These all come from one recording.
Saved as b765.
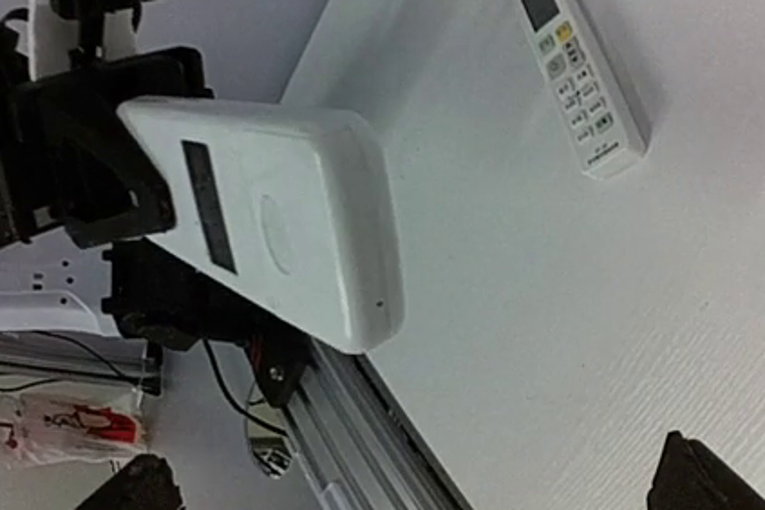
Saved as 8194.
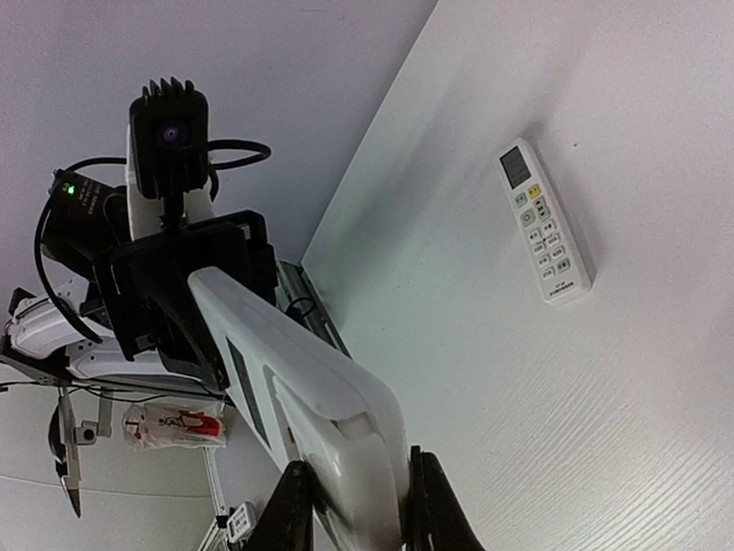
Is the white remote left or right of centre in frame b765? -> Right.
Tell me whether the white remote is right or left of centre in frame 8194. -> Right.
